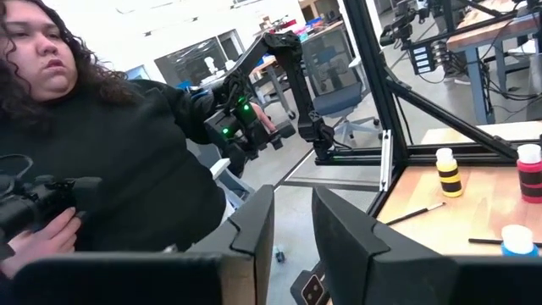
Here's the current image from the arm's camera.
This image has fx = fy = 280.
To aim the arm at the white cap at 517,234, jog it eleven inches to the right and six inches down.
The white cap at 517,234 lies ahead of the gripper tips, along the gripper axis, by seven inches.
